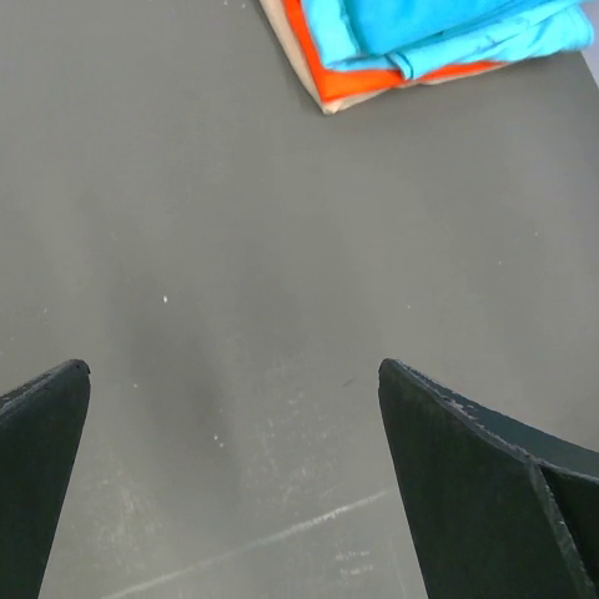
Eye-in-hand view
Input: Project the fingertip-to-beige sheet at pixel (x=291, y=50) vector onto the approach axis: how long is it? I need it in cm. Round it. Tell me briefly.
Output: That'd be 25 cm.
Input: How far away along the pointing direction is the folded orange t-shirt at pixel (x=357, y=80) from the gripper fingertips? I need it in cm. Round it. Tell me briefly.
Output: That'd be 22 cm.
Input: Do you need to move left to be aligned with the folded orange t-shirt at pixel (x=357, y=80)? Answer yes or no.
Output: No
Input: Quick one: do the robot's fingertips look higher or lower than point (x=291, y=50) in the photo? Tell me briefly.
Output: The robot's fingertips are lower in the photo.
